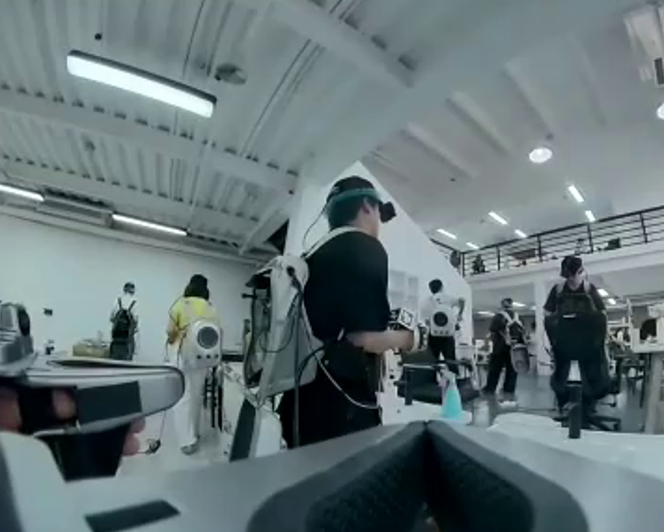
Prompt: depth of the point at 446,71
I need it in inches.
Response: Roughly 57.5 inches.

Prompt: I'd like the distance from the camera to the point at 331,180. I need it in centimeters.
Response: Close to 293.7 centimeters.

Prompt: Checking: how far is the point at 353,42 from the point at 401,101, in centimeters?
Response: About 52.1 centimeters apart.

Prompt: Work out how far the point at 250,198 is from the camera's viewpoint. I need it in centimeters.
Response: 414.9 centimeters or so.

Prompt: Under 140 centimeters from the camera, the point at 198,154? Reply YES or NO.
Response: NO

